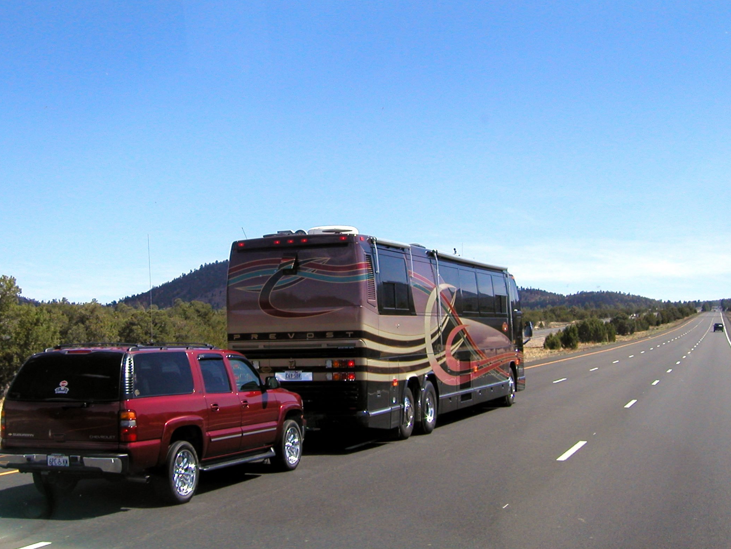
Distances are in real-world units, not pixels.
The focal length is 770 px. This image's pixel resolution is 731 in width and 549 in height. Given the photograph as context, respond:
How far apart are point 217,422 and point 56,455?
79.6 inches

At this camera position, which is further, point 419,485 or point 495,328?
point 495,328

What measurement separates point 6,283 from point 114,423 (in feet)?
91.0

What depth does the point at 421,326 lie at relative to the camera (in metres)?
16.0

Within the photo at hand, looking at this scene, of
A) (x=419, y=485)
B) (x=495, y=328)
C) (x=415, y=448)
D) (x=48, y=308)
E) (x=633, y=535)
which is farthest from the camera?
(x=48, y=308)

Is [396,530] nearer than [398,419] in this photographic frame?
Yes

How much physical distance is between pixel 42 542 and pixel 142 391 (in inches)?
77.5

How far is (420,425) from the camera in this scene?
1599 cm

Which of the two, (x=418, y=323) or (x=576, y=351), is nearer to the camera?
(x=418, y=323)

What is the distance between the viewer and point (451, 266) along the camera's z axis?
18499 millimetres

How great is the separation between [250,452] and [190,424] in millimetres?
1575

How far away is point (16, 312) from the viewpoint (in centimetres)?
3317

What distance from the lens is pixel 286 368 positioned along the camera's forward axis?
14.0 meters

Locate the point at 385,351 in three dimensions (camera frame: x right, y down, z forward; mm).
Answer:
(369, 1434, 14262)

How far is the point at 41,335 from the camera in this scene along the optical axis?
3316 centimetres

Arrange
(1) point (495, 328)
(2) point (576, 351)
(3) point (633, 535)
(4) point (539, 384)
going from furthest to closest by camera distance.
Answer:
(2) point (576, 351), (4) point (539, 384), (1) point (495, 328), (3) point (633, 535)

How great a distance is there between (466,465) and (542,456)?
1705 mm

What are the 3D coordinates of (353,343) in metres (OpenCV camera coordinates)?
(-0.22, 1.22, 13.56)

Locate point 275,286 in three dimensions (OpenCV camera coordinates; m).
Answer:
(-1.68, 0.22, 14.24)

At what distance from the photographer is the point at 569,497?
9.68m

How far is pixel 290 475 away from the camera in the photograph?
11335 millimetres

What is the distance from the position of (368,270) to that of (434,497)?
521 centimetres

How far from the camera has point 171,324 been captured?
155 feet
